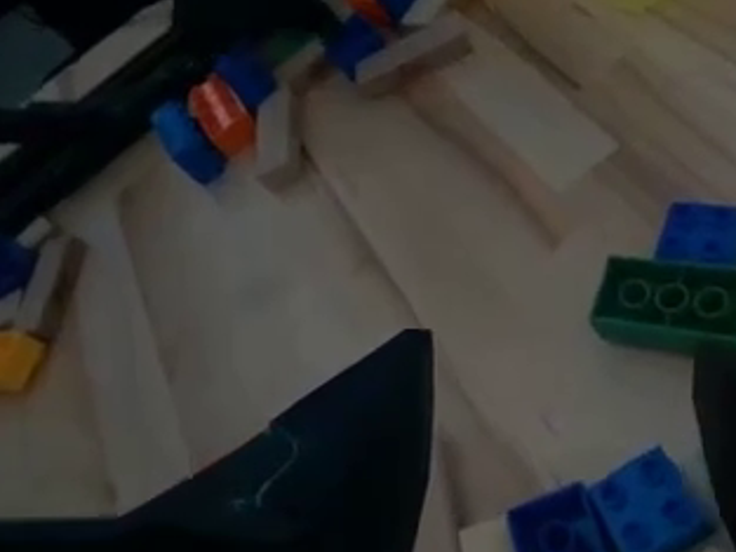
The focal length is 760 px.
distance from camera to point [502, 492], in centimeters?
31.8 cm.
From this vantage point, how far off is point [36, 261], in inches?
22.4 in.
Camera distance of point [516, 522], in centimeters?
28.6 cm.
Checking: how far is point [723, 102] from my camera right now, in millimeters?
354 mm.
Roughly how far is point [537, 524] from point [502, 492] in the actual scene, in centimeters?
3.8 cm.
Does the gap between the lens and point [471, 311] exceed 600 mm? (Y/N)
N.
